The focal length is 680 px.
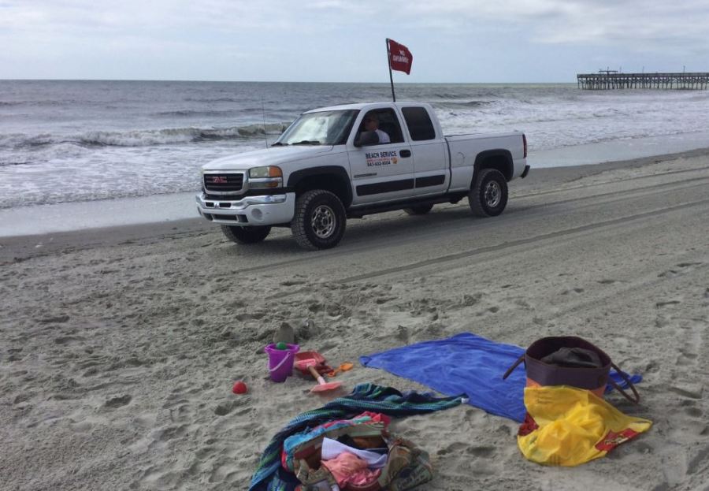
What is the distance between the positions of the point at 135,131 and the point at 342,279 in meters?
25.6

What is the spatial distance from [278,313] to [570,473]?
3413mm

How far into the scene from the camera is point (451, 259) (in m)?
8.20

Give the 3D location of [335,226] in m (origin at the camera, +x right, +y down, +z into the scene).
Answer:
(-0.25, -0.25, 9.12)

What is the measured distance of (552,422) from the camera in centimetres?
371

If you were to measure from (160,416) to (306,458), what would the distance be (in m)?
1.32

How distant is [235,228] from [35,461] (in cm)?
598

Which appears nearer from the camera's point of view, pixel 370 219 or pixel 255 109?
pixel 370 219

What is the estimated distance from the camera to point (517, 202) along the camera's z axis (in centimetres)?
1283

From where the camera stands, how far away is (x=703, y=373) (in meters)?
4.55

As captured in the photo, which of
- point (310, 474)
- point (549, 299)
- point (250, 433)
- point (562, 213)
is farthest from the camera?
point (562, 213)

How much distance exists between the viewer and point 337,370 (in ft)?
16.1

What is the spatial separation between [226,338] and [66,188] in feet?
37.7

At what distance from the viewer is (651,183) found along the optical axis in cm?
1411

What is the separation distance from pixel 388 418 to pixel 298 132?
6.56 m

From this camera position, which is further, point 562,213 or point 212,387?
point 562,213

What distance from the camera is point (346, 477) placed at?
3213 mm

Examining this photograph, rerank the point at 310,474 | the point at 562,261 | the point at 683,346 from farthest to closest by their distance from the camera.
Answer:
1. the point at 562,261
2. the point at 683,346
3. the point at 310,474

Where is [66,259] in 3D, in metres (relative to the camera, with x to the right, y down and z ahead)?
(-3.78, 0.19, 8.96)

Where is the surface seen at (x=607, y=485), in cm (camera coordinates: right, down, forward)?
(124, 117, 333)

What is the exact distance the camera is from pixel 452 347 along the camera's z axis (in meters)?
5.23

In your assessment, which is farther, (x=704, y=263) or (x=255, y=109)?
(x=255, y=109)

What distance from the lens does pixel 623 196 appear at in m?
12.5
